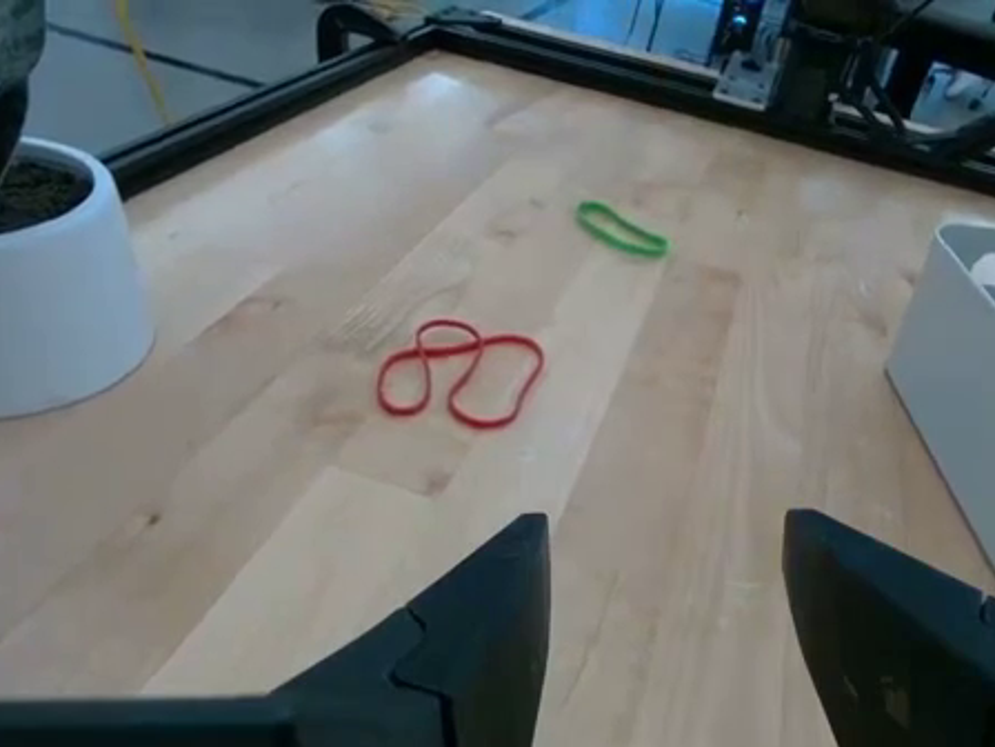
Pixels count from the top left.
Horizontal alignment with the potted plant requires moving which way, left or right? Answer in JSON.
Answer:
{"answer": "left"}
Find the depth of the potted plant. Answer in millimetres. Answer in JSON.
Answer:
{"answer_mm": 252}
